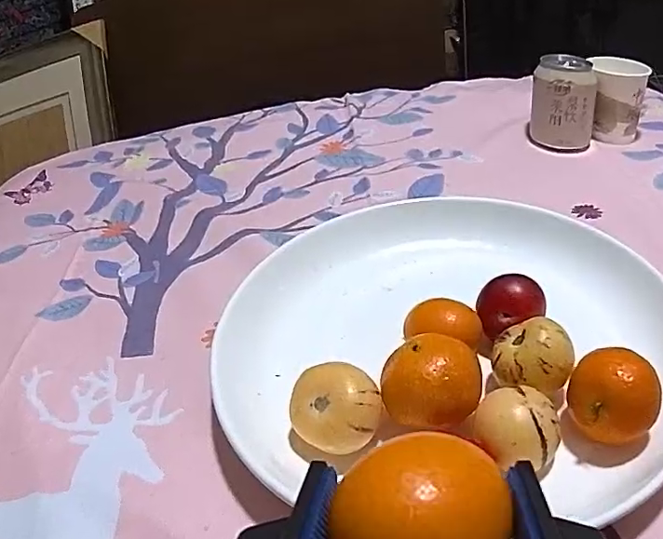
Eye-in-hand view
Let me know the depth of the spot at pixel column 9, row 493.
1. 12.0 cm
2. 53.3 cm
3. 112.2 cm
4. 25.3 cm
4
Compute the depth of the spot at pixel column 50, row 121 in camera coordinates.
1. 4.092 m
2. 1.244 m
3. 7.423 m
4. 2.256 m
2
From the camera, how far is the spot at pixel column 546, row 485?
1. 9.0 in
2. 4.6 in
1
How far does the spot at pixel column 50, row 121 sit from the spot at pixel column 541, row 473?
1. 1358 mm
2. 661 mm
1
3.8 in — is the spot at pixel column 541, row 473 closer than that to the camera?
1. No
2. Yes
1
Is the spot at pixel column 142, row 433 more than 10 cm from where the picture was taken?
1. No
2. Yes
2
